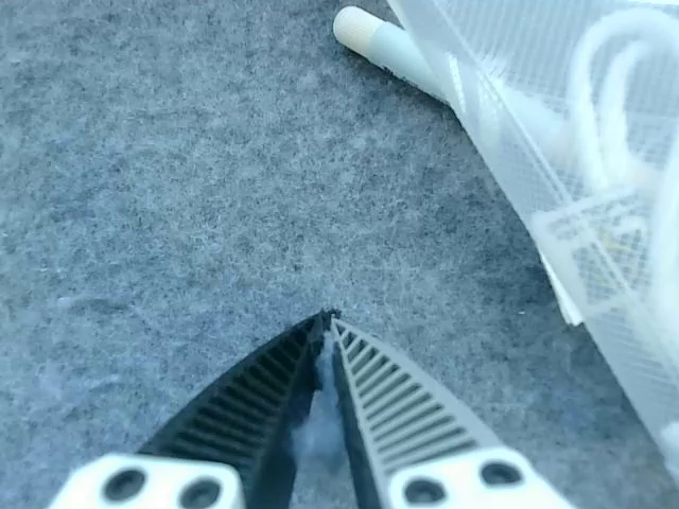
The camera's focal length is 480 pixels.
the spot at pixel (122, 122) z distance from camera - 7 in
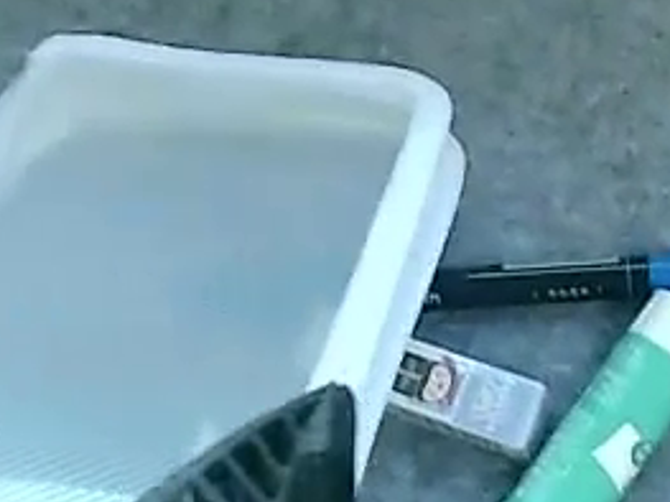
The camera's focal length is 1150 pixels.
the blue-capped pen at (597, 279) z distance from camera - 11 in
